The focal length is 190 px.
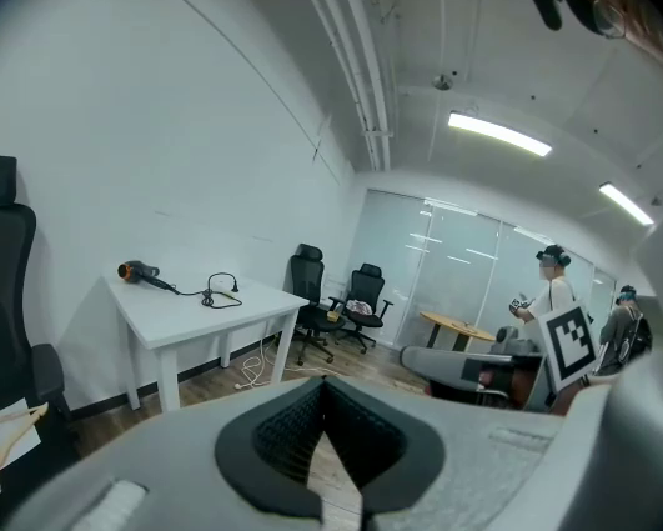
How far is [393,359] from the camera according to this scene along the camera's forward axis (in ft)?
7.785

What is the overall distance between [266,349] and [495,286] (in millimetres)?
3281

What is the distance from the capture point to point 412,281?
2789 millimetres

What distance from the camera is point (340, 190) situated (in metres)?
2.784

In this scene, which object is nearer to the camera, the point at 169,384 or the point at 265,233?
the point at 169,384

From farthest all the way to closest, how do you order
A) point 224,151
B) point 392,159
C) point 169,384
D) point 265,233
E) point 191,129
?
point 392,159 > point 265,233 > point 224,151 > point 191,129 > point 169,384

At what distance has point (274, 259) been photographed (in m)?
1.721

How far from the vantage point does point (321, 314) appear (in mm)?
1969

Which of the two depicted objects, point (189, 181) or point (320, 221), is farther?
point (320, 221)

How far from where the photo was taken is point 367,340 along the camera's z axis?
2.753 metres

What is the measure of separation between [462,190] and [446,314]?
1.970 meters

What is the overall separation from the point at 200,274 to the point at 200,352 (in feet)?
1.983

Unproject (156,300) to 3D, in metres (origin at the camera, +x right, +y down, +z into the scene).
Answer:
(-0.607, 0.109, 0.503)

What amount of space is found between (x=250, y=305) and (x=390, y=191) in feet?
9.578

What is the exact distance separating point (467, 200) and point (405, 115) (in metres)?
1.651

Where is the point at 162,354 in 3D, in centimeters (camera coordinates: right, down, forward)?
(-45.8, 23.1, 37.0)

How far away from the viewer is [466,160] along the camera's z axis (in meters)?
2.568

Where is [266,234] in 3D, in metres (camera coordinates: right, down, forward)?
(-0.547, -0.271, 1.545)

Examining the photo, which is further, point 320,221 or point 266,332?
point 320,221

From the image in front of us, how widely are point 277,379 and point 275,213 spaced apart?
1319 mm

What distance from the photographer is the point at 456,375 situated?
12.9cm

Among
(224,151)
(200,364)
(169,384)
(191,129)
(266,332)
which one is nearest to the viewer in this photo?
(169,384)

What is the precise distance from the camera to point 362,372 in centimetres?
183.7
